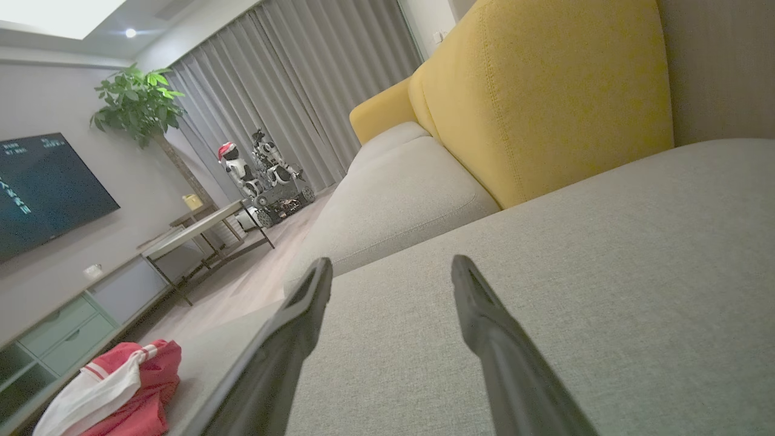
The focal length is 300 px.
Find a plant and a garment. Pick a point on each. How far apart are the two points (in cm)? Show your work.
Plant: pixel (137, 100), depth ≈ 269.3 cm
Garment: pixel (120, 387), depth ≈ 34.8 cm
Difference across the image ≈ 251.5 cm
Depth difference = 269.3 − 34.8 = 234.5 cm
Total distance = √(difference across the image² + depth difference²) = √(251.5² + 234.5²) = 343.9 cm
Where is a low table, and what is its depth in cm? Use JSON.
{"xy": [200, 227], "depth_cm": 202.4}
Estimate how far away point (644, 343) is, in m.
0.192
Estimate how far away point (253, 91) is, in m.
3.488
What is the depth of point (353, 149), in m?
3.738
